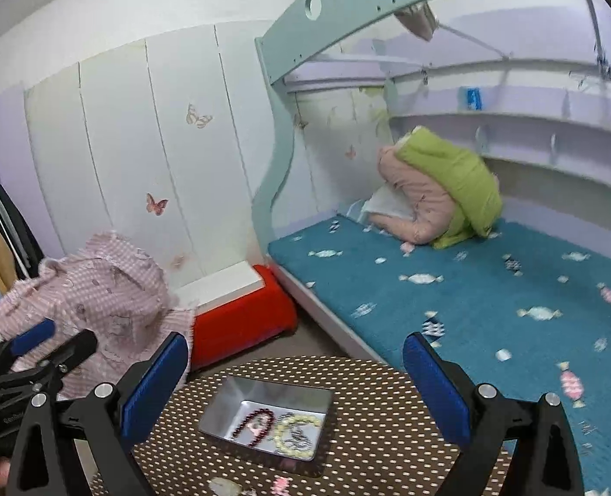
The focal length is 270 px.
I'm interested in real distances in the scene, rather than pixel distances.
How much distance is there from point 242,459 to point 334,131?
1697mm

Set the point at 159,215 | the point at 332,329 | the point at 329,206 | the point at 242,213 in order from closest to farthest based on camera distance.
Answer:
the point at 332,329 < the point at 159,215 < the point at 242,213 < the point at 329,206

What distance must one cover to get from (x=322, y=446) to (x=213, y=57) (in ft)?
5.40

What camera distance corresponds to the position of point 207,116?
4.100ft

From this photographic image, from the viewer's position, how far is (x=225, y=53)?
116.4 cm

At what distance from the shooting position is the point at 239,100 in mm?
1293

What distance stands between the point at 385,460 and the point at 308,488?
94 millimetres

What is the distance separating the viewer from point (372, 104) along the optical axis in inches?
65.17

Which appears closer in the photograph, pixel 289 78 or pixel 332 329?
pixel 332 329

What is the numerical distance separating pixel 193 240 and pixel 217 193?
0.973 feet

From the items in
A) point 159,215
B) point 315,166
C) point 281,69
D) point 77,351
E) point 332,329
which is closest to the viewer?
point 77,351

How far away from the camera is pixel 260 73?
1.29 m

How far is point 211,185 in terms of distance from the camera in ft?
4.51

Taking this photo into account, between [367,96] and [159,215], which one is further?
[367,96]

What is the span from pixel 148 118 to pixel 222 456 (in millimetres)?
1454

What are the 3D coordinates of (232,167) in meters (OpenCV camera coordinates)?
(-0.396, -0.448, 1.399)

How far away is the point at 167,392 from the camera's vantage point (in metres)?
0.08

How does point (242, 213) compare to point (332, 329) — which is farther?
point (242, 213)

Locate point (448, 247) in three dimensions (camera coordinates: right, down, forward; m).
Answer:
(0.681, -0.007, 1.150)

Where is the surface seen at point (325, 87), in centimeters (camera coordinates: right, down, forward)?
(13.0, -99.9, 146.3)

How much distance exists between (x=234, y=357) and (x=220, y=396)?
1.19 metres

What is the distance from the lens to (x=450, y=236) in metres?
1.16

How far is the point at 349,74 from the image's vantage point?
1.47 metres
